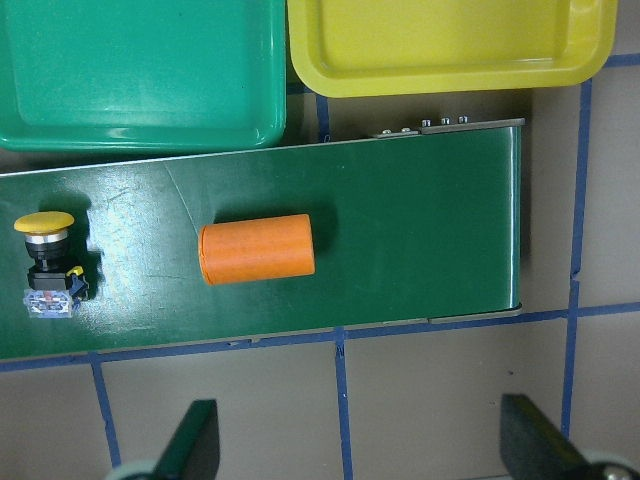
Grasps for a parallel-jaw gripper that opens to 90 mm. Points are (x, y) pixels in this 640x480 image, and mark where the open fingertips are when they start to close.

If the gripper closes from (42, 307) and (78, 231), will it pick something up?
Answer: No

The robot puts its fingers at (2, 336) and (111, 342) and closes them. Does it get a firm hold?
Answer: No

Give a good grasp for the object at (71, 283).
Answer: [[23, 266], [96, 270]]

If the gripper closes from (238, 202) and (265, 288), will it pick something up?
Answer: Yes

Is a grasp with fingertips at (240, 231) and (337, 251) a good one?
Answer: No

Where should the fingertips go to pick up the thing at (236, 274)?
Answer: [[253, 204], [265, 285]]

